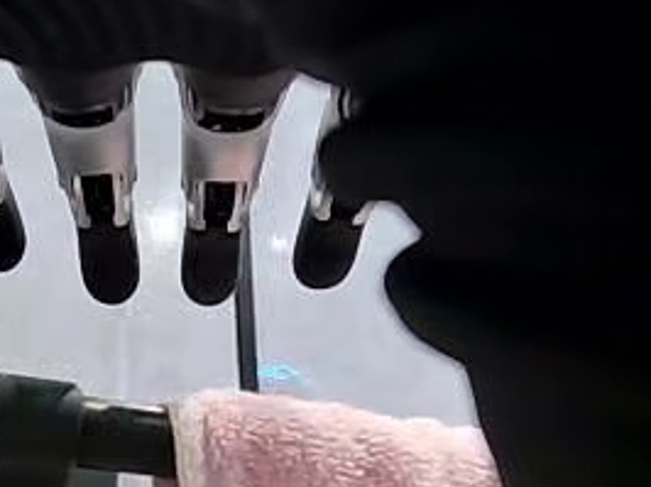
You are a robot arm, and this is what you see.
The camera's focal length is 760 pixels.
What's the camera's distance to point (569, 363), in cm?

approximately 5.9 cm

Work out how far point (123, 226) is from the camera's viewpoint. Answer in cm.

approximately 15.7 cm

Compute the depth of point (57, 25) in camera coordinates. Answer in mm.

approximately 81 mm

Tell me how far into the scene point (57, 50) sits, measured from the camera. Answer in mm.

approximately 85 mm

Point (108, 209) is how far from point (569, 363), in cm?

approximately 11.2 cm

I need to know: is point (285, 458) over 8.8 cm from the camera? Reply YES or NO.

YES

